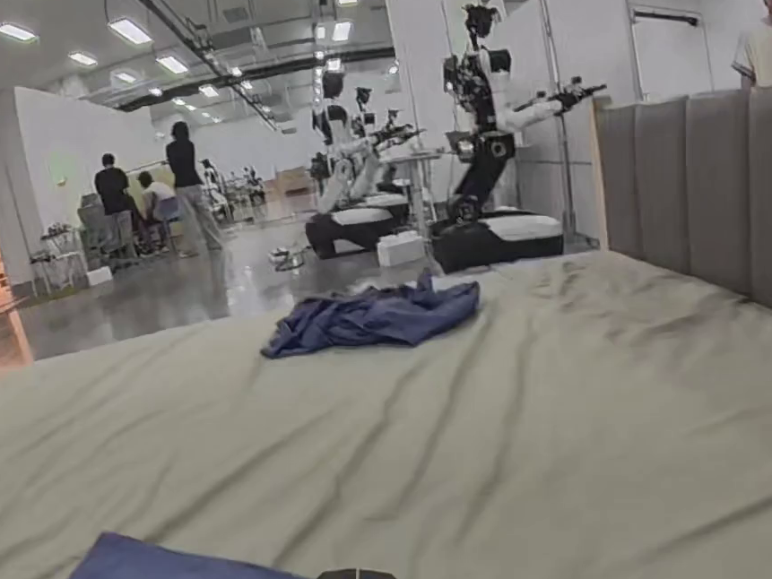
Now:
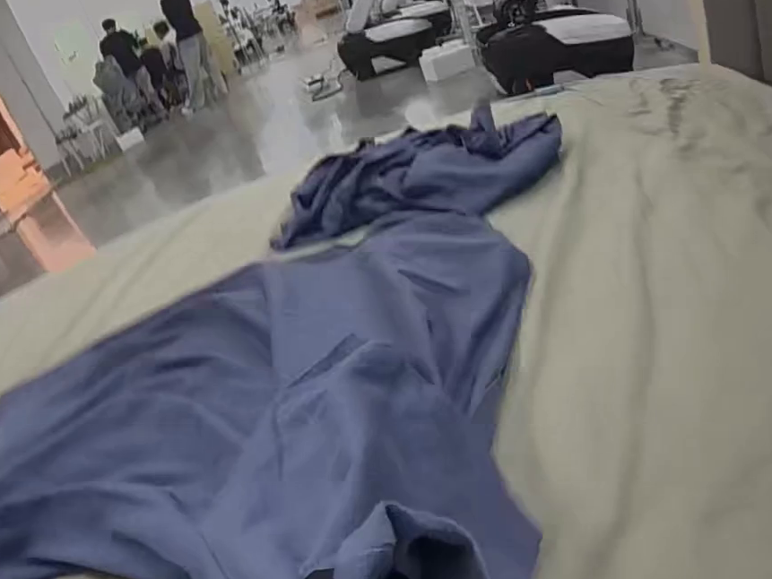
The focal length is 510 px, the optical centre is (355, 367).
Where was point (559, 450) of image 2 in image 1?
[458, 450]
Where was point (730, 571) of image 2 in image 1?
[565, 497]
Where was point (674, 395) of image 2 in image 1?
[532, 425]
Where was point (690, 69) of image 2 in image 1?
[590, 255]
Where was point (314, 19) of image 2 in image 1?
[283, 196]
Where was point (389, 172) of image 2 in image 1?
[355, 311]
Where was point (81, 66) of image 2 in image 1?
[68, 195]
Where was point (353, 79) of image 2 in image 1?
[315, 256]
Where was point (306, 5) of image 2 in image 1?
[278, 182]
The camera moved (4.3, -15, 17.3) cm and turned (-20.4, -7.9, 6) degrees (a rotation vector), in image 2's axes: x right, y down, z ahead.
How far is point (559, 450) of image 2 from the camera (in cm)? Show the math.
Same point in image 1: (458, 450)
Lens distortion: too large to triangulate
Depth by eye ≈ 27.9 cm
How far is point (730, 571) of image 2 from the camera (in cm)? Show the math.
Same point in image 1: (565, 497)
Lens distortion: too large to triangulate
Depth by eye ≈ 19.1 cm
